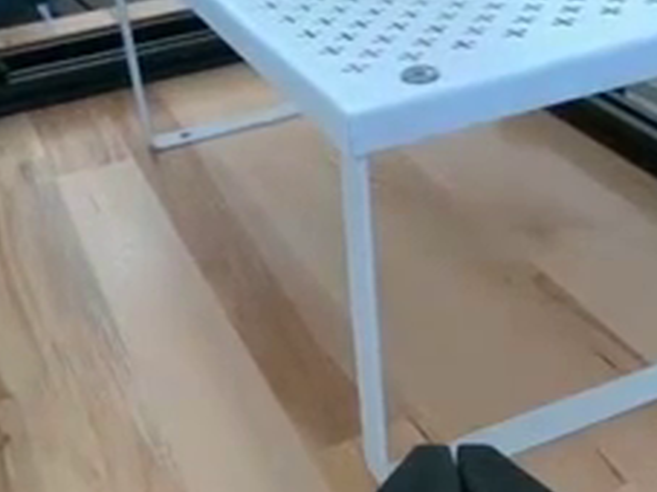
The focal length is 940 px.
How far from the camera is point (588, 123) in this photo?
1.710 feet

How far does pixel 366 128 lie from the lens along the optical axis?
23.1 cm

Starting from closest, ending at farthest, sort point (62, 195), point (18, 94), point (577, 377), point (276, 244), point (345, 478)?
1. point (345, 478)
2. point (577, 377)
3. point (276, 244)
4. point (62, 195)
5. point (18, 94)

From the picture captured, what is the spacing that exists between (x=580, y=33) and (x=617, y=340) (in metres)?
0.147

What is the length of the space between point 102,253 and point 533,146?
234 millimetres

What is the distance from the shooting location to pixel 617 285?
1.297 ft

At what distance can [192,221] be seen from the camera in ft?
1.551

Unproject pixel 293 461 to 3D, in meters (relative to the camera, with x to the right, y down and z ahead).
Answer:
(-0.012, 0.075, 0.322)

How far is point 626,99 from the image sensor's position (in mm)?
506

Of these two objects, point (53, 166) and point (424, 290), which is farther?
point (53, 166)

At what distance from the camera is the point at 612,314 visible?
0.378 metres

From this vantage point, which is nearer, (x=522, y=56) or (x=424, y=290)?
(x=522, y=56)

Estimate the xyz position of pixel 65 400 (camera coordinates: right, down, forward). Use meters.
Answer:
(-0.101, 0.060, 0.361)

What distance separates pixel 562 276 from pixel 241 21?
0.619ft

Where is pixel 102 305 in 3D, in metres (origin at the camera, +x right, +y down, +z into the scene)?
(-0.099, 0.027, 0.416)

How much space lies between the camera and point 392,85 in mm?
240

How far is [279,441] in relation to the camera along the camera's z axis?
33.2cm

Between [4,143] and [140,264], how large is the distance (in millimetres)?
181

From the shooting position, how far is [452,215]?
1.500 ft

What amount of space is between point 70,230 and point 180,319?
0.107 m

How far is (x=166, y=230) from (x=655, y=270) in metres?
0.231

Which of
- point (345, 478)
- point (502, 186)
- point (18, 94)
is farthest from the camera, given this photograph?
point (18, 94)

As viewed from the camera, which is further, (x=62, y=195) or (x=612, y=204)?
(x=62, y=195)
